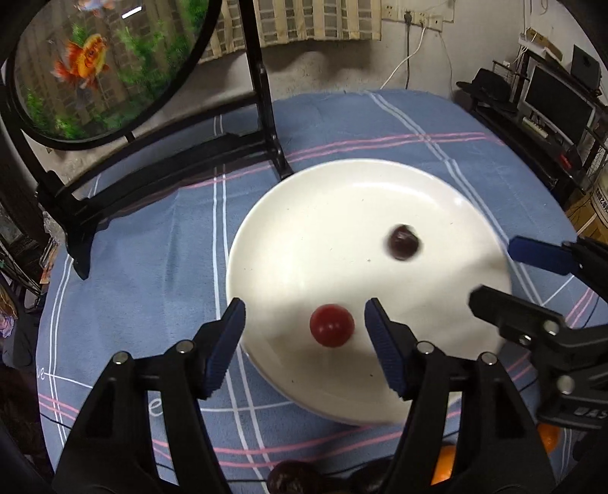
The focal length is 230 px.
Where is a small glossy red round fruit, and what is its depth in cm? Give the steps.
Pixel: (331, 330)
Edges: (316, 341), (347, 309)
Size in pixels = sqrt((347 - 316)**2 + (341 - 309)**2) = 45 px
Physical size ~ 3.2 cm
Depth = focal length * physical size / size in pixels = 230 * 3.2 / 45 = 16.4 cm
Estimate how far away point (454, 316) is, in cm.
16.7
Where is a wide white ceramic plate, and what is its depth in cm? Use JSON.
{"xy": [304, 212], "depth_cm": 23.7}
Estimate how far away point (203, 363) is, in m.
0.067
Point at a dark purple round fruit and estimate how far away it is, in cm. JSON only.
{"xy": [403, 242], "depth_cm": 19.3}
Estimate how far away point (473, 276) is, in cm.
18.0
